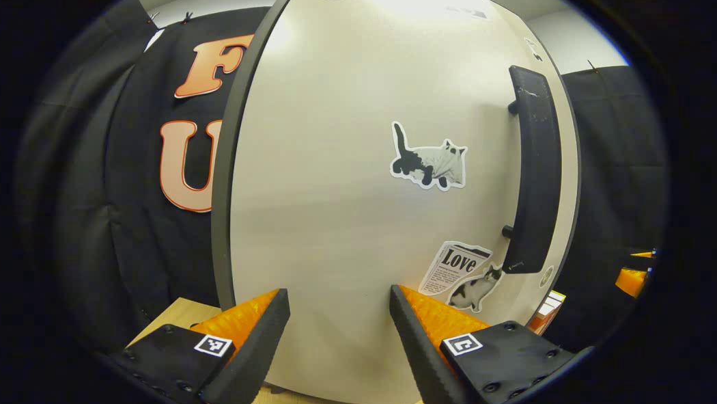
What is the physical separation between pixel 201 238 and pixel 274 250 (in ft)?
1.874

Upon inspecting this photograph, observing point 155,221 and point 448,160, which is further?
point 155,221

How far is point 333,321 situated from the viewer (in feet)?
0.541

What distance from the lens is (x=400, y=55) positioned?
14.5 cm

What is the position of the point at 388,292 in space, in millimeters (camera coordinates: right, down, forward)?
(25, 84, 164)

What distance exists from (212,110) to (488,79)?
67.1cm

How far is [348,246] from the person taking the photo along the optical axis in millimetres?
157

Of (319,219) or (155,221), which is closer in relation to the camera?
(319,219)

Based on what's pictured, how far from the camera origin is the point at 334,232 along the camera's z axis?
0.510 ft

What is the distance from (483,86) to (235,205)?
0.797ft

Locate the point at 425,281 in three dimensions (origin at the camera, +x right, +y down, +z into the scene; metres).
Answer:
(0.056, 0.075, 0.165)

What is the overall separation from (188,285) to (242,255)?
70.9 centimetres

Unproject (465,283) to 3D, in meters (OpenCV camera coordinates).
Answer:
(0.097, 0.083, 0.167)

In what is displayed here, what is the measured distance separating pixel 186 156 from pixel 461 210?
0.694 meters

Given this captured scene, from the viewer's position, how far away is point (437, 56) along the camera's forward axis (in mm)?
146

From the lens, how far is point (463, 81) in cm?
14.8

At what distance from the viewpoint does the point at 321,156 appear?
149 mm

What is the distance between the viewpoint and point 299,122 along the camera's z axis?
146mm

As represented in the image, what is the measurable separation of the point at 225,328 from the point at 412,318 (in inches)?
3.96

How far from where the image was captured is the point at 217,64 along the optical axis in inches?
18.17

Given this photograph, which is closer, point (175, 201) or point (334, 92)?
point (334, 92)
